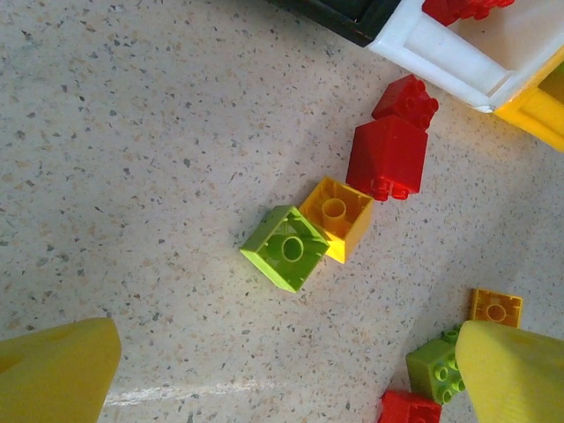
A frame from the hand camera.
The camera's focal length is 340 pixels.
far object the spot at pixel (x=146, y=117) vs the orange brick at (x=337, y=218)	the orange brick at (x=337, y=218)
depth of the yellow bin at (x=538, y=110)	25.7 centimeters
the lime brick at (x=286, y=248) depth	17.7 centimeters
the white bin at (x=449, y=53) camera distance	20.7 centimeters
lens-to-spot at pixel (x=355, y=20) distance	17.9 centimeters
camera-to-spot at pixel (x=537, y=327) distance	32.7 centimeters
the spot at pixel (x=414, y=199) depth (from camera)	24.7 centimeters
